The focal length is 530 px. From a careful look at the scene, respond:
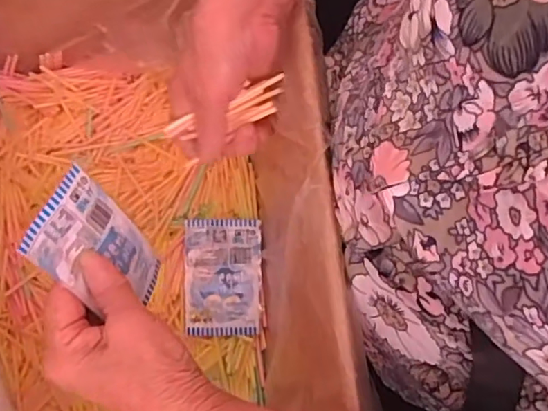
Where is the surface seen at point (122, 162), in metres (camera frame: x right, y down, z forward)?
(-0.150, -0.043, 0.528)

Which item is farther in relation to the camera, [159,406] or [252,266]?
[252,266]

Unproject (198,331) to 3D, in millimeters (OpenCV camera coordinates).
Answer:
(-69, 115, 485)

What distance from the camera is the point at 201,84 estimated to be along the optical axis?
35.9cm

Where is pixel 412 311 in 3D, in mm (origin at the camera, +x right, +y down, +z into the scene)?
(76, 59, 294)

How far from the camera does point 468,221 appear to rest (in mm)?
233

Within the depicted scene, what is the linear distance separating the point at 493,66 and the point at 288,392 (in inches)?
10.56

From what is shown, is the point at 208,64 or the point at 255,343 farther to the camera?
the point at 255,343

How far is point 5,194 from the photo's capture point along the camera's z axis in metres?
0.500

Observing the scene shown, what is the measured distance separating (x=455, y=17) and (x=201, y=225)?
0.320 metres

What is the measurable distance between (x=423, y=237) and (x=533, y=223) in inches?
2.19

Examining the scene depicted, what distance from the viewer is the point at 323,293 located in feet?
1.078

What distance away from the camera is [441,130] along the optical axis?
0.810ft

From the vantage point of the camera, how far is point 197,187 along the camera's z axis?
0.522 meters

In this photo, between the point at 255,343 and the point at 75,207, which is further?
the point at 255,343

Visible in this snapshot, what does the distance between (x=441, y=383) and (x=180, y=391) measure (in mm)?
150

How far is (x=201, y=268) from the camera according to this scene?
49.1 centimetres

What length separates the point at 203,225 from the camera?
496mm

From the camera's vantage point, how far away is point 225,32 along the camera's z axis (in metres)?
0.339

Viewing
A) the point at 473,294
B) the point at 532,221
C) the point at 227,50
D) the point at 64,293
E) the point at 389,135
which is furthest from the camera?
the point at 227,50

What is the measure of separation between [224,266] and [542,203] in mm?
333

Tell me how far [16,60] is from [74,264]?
0.306 meters

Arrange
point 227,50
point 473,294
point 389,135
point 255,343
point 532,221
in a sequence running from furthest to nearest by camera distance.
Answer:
point 255,343
point 227,50
point 389,135
point 473,294
point 532,221
